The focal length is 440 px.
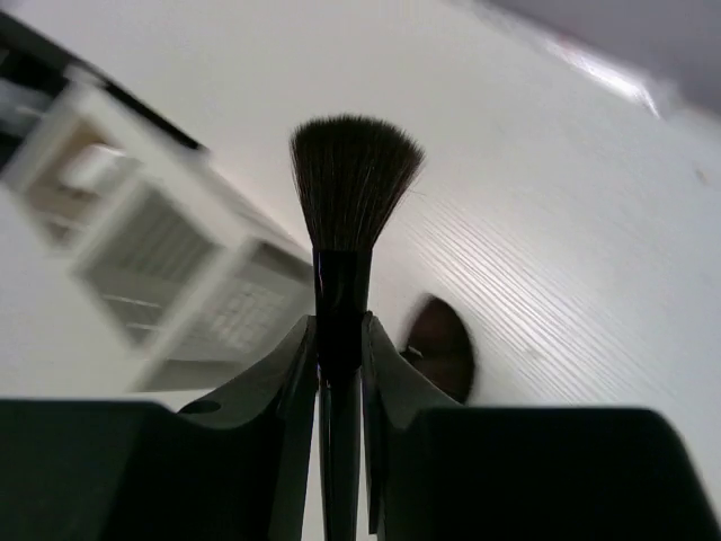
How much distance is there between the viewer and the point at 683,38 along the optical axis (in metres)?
0.269

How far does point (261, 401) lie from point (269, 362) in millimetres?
23

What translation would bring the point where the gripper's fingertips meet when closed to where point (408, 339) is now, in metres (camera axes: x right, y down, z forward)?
(0.041, 0.029, 0.170)

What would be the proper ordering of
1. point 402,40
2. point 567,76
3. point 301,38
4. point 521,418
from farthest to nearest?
point 301,38
point 402,40
point 567,76
point 521,418

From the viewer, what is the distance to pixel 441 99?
353mm

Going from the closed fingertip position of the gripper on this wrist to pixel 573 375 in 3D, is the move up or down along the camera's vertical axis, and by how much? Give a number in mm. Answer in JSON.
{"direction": "down", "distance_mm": 47}

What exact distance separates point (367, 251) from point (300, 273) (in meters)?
0.176

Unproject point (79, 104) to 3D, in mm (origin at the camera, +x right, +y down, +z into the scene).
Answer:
(-193, -119, 299)

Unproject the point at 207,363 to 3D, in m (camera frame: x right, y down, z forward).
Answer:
(-0.099, 0.056, 0.284)

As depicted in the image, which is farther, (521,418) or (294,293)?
(294,293)

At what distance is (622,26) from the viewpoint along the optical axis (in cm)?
29.3

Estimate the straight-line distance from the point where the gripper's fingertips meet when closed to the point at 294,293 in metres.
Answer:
0.171

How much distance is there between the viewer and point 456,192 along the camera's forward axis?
333 millimetres

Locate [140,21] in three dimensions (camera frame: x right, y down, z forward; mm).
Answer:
(-253, -292, 499)

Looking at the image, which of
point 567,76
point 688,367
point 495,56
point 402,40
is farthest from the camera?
point 402,40

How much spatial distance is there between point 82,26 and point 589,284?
63.0cm

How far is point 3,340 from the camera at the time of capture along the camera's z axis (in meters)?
0.467

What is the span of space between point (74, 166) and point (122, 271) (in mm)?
98

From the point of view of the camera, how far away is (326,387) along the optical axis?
0.137 metres

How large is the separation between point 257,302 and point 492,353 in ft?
0.529

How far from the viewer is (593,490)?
30 millimetres

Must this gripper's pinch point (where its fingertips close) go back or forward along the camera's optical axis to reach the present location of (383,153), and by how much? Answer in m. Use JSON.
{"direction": "back", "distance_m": 0.026}

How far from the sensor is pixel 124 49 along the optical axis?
1.636 feet

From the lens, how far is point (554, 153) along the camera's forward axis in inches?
12.39

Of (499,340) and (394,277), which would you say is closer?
(499,340)

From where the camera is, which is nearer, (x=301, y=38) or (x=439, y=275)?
(x=439, y=275)

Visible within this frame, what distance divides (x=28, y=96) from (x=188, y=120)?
0.464 feet
